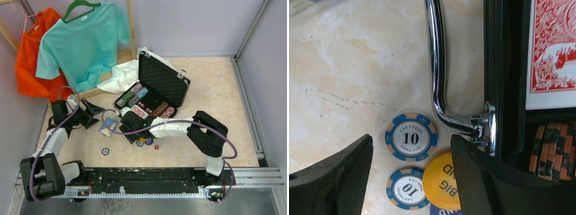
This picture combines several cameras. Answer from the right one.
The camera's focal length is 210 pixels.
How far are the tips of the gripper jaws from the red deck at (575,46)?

Roughly 11 centimeters.

